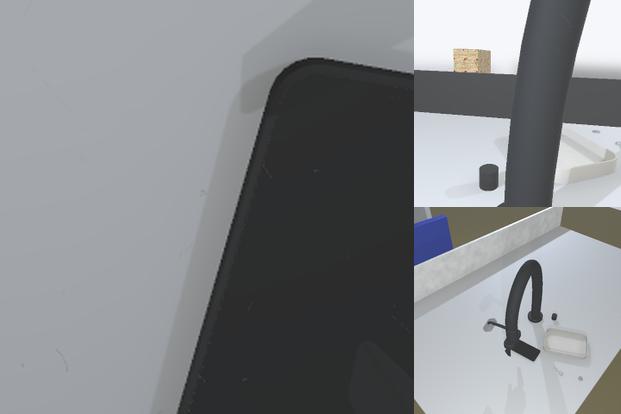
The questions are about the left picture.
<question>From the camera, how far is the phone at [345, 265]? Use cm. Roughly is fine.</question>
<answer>22 cm.</answer>
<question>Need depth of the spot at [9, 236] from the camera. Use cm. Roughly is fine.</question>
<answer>21 cm.</answer>
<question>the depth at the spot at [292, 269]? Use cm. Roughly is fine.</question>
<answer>22 cm.</answer>
